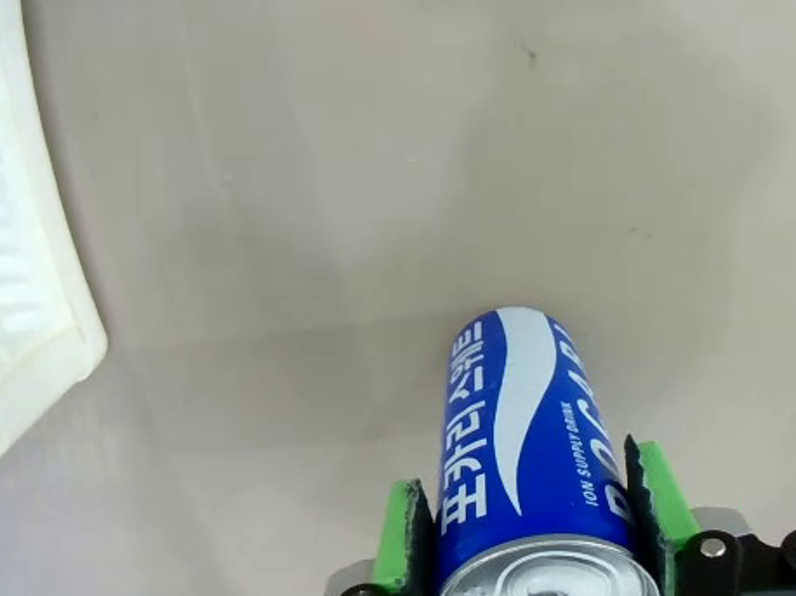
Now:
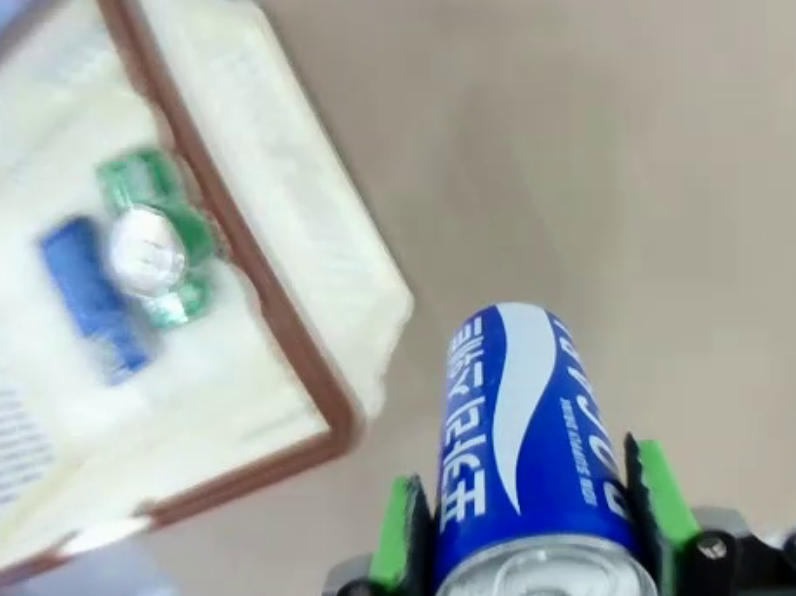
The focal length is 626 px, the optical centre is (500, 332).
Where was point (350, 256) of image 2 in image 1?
out of view
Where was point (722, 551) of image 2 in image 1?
on the gripper
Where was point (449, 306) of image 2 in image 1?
[158, 343]
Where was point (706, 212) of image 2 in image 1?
[647, 298]
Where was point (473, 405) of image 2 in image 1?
moved
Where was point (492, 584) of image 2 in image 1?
moved
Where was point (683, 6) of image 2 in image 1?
out of view
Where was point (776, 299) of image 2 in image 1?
[721, 465]
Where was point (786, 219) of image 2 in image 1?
[784, 343]
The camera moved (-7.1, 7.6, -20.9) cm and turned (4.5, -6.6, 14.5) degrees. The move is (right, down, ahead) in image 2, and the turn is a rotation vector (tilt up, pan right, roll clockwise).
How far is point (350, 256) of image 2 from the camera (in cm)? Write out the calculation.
Match in image 1: out of view, so can't triangulate
Depth by eye ~ 39.0 cm
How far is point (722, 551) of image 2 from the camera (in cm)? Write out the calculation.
Match in image 1: it moves with the camera, so can't triangulate
Depth by eye ~ 9.9 cm
